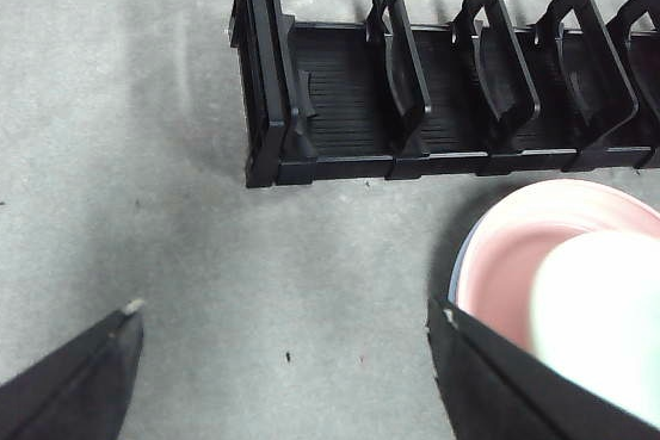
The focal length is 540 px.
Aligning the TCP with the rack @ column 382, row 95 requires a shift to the right.
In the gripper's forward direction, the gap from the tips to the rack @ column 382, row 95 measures 10.5 inches.
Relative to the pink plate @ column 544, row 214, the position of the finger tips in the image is lower.
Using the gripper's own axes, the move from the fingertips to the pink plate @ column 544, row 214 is 6.6 inches to the right, 2.8 inches down and 8.7 inches forward.
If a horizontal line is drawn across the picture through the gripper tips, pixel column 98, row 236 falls above it.
